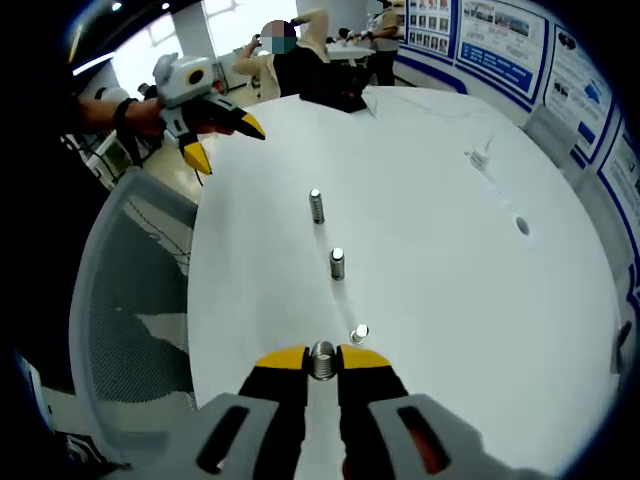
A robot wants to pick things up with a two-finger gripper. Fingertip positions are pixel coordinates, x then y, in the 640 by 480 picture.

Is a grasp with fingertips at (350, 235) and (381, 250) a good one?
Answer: No

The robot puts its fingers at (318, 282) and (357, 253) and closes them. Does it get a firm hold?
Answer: Yes

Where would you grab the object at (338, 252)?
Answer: [[321, 267], [353, 266]]

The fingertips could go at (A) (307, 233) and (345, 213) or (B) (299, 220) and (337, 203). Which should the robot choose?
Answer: B

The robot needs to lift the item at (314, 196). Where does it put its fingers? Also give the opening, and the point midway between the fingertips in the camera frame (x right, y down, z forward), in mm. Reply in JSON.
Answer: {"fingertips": [[304, 211], [330, 206]], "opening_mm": 36, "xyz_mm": [-9, -52, 278]}

